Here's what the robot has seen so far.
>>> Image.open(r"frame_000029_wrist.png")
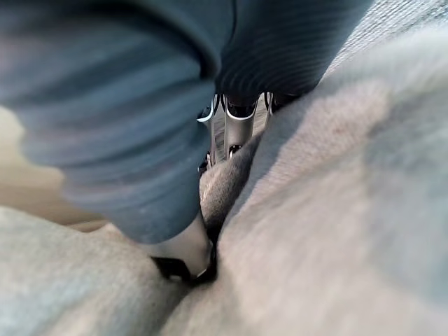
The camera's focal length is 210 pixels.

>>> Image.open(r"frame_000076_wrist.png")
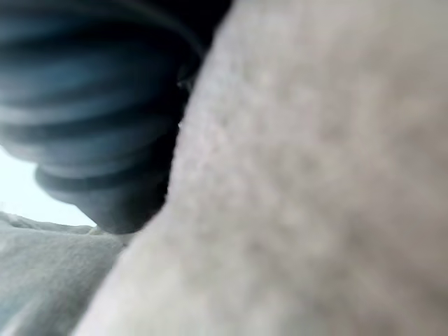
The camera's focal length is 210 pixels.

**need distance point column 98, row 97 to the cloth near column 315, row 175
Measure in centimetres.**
5 cm

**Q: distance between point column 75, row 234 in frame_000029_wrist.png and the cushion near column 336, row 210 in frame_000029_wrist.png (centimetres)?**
8 cm

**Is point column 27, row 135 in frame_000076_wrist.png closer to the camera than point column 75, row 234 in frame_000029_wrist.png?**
yes

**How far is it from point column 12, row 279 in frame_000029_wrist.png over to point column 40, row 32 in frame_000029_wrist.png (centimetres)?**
6 cm

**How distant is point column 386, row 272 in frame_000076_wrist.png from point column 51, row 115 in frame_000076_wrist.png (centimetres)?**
8 cm

